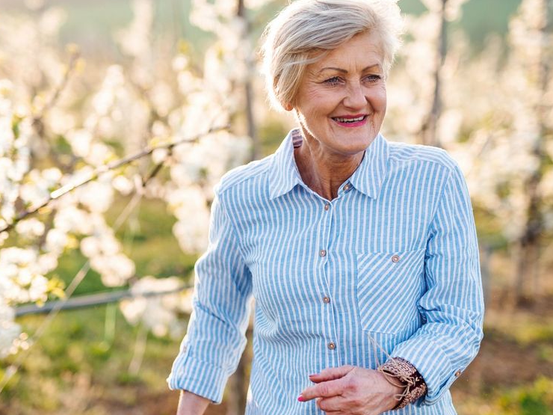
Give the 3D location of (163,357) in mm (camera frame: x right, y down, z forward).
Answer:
(-1065, 1411, 5909)

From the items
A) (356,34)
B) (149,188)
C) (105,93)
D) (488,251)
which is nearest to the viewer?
(356,34)

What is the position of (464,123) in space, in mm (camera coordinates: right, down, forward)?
(8373, -3740, 29105)

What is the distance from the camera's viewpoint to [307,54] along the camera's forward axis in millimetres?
1555

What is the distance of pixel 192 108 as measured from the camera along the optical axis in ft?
13.6

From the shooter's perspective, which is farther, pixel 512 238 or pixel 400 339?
pixel 512 238

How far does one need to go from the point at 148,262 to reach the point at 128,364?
3.86 meters

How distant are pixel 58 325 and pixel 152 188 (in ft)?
5.64

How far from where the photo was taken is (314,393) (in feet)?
4.53

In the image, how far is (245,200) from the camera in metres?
1.73

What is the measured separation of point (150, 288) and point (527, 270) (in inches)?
301

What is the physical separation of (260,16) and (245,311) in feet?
10.6

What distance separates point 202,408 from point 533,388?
480cm

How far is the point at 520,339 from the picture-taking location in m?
7.47

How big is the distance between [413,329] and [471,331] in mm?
150

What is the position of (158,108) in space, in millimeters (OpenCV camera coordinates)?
(-1122, -933, 5967)

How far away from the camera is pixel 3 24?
16.3m

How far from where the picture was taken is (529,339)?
7.47 m

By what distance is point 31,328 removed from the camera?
584 centimetres

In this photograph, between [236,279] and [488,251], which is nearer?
[236,279]

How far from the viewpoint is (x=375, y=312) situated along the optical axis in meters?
1.55

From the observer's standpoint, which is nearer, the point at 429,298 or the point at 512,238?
the point at 429,298

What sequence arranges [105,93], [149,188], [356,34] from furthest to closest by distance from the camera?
[149,188] → [105,93] → [356,34]
